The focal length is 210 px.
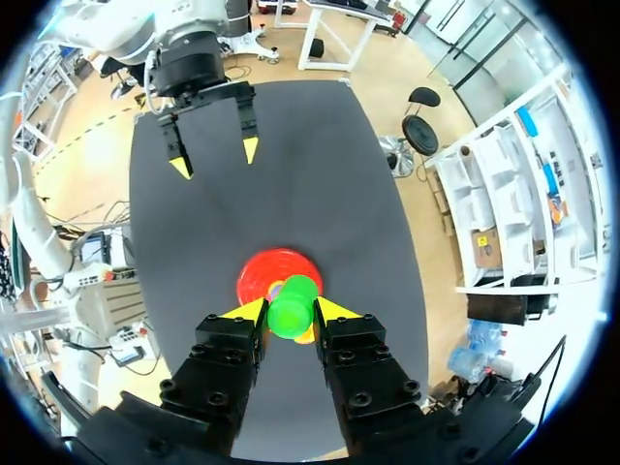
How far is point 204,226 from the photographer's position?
0.403 meters

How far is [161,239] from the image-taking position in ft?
1.249

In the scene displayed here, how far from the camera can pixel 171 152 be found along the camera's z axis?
224 mm

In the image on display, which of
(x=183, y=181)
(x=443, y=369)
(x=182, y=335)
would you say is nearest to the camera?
(x=182, y=335)

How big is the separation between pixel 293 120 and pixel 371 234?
34.9cm

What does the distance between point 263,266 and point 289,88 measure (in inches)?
19.72

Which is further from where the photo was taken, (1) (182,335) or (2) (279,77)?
(2) (279,77)

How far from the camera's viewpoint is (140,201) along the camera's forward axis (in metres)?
0.384

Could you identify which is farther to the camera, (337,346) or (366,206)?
(366,206)

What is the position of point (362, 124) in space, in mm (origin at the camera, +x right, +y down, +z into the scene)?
(187, -294, 520)

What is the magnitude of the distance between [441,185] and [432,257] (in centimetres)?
56.6

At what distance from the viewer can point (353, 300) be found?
1.395ft

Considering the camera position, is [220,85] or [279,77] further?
[279,77]

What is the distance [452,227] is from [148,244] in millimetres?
1763

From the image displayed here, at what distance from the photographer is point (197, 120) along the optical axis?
44.0cm

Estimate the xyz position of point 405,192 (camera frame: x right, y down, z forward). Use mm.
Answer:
(790, -250, 1350)

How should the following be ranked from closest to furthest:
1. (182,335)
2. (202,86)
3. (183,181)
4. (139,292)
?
(202,86)
(182,335)
(183,181)
(139,292)

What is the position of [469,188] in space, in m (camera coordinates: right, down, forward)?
(1.230, -0.272, 1.071)

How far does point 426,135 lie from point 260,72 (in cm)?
142.1

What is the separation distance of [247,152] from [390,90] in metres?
2.076

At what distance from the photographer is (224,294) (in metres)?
0.386

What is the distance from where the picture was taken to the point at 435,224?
1.342 m

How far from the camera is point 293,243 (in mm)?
427
